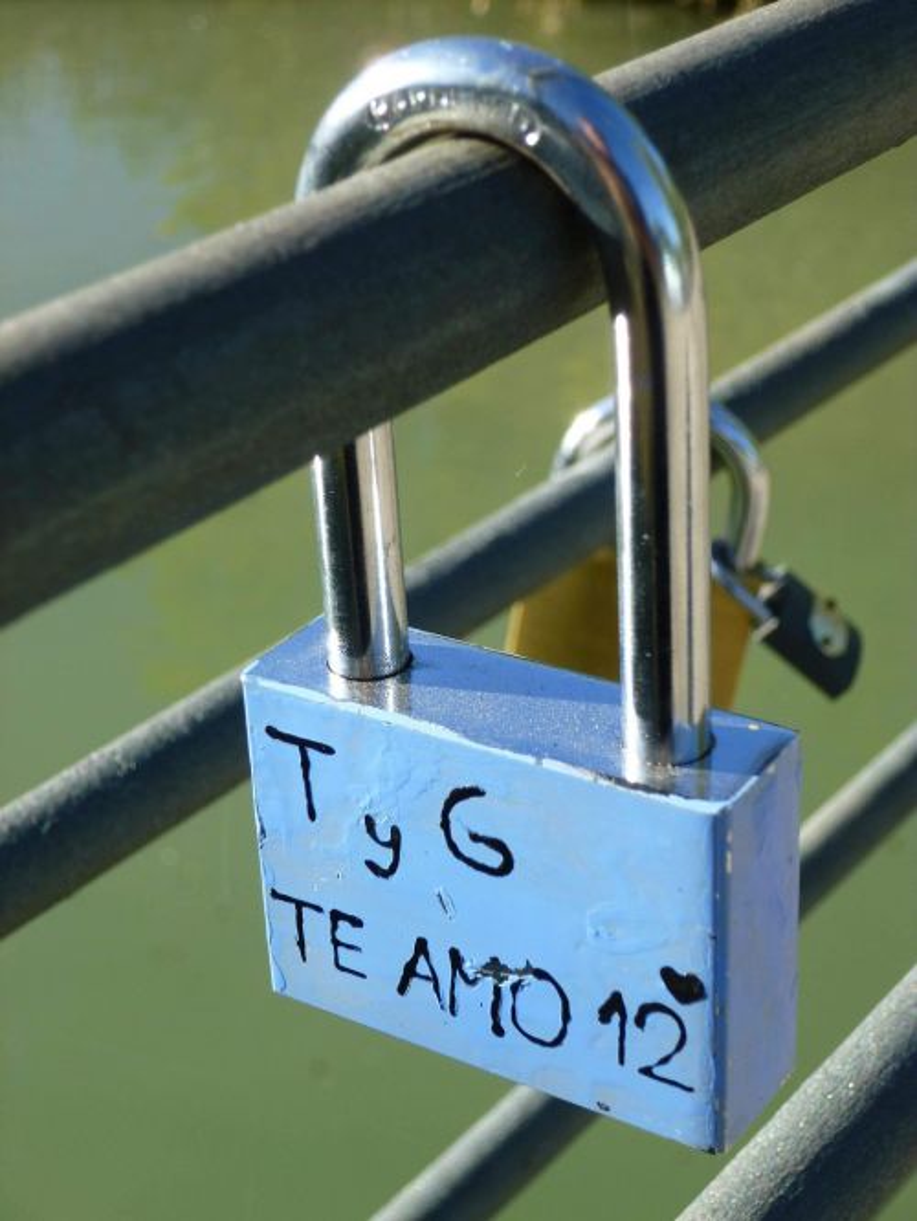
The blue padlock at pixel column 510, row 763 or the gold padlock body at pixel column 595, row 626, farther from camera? the gold padlock body
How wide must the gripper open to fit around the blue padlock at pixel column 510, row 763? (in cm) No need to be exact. 4 cm
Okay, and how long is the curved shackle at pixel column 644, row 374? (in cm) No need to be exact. 6 cm
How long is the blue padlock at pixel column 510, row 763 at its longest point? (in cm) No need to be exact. 9 cm
